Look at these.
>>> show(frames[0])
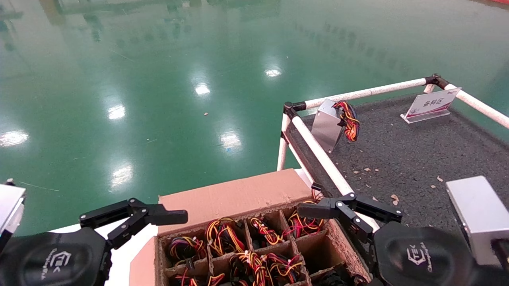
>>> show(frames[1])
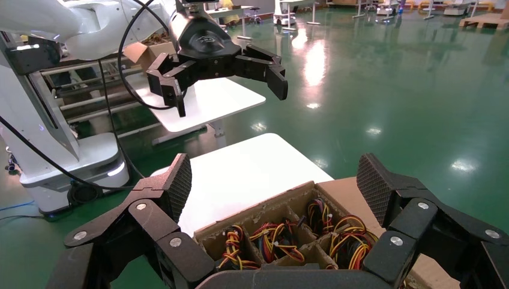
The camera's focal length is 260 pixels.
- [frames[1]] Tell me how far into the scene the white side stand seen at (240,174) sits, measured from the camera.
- Roughly 0.93 m.
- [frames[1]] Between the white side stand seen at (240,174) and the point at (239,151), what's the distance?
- They're about 0.15 m apart.
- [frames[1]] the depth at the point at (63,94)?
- Its depth is about 2.67 m.
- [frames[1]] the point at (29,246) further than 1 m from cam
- yes
